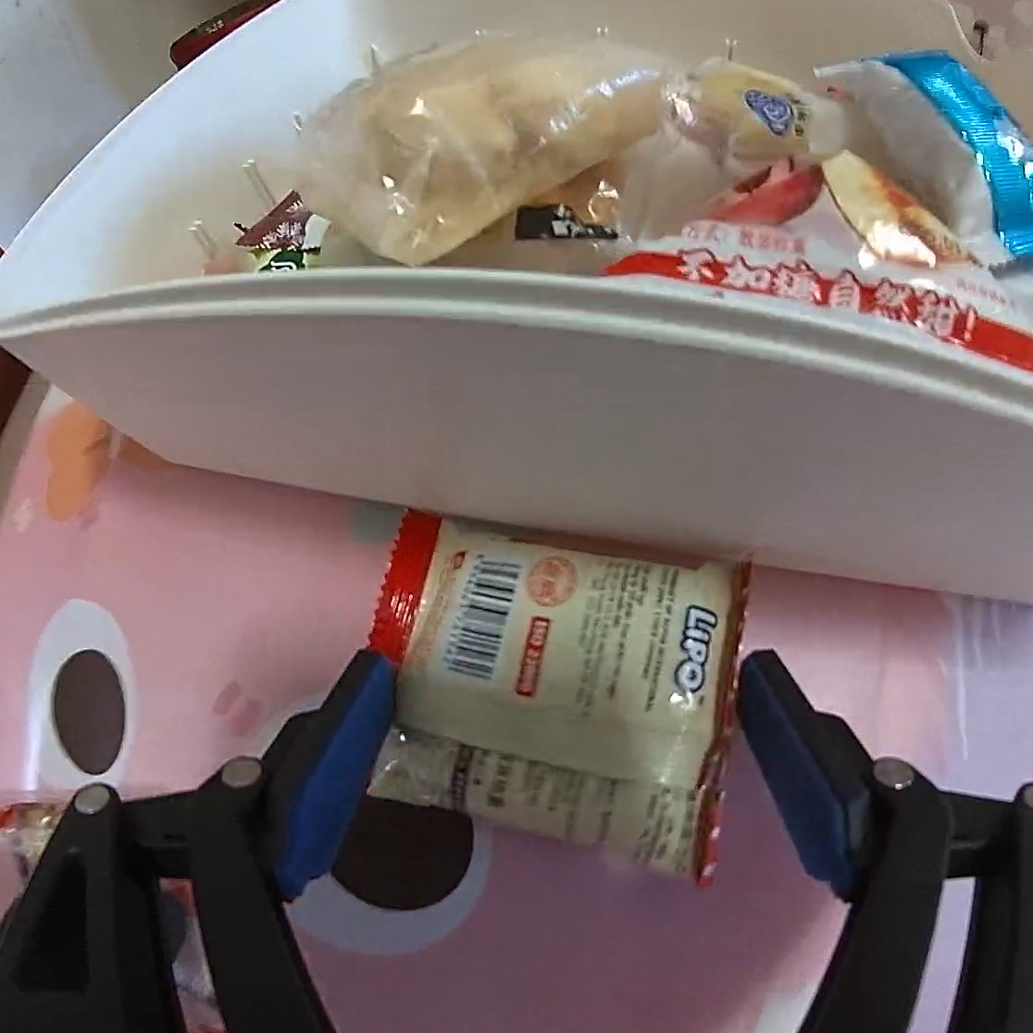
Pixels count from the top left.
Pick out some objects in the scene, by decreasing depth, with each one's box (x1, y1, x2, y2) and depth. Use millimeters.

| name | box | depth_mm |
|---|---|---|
| red and white snack bag | [368, 728, 720, 886] | 101 |
| clear plastic food bag | [303, 35, 672, 265] | 100 |

